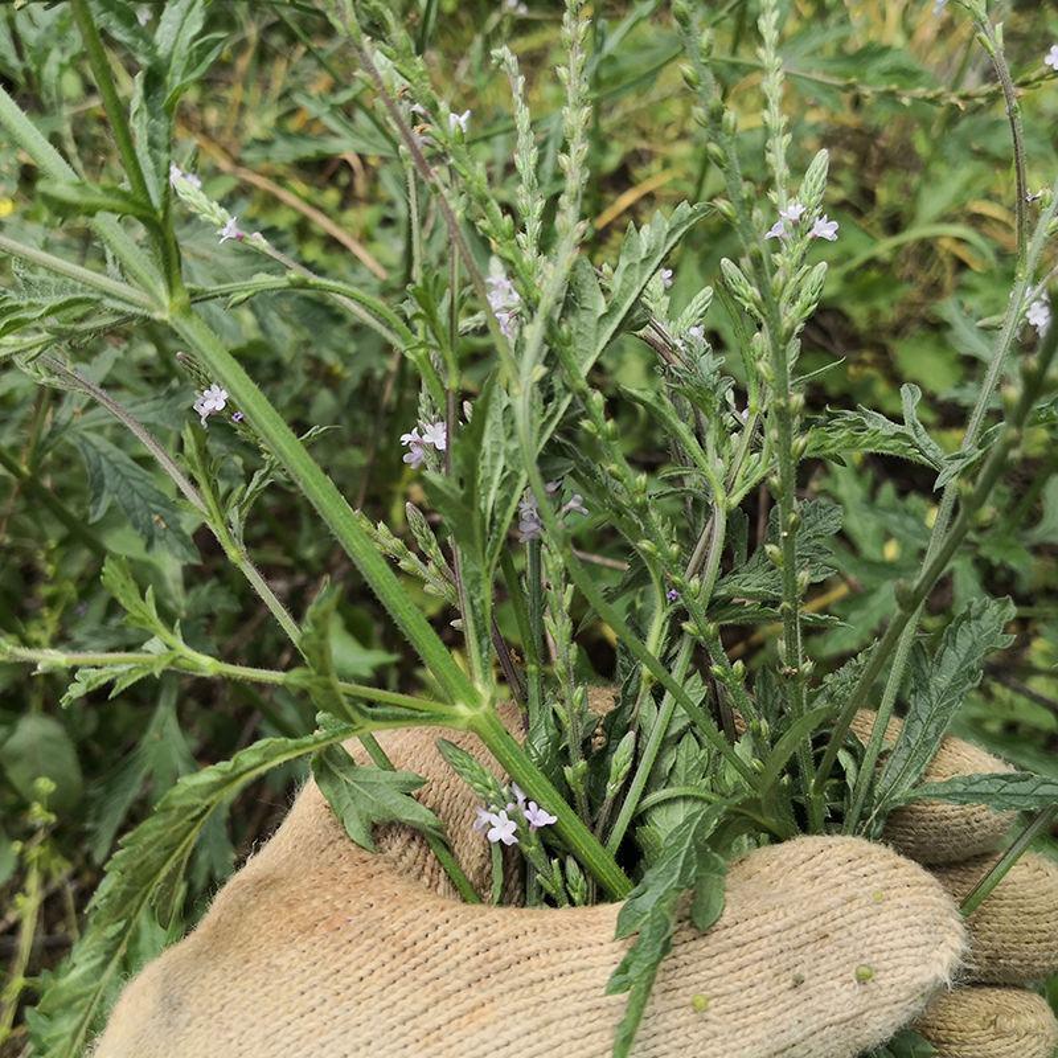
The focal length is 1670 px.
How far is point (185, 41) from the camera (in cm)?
25.9
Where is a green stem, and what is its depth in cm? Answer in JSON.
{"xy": [325, 507], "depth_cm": 26.5}
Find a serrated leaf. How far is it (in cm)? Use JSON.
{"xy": [943, 692], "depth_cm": 30.4}
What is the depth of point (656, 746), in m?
0.297
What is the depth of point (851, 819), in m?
0.303
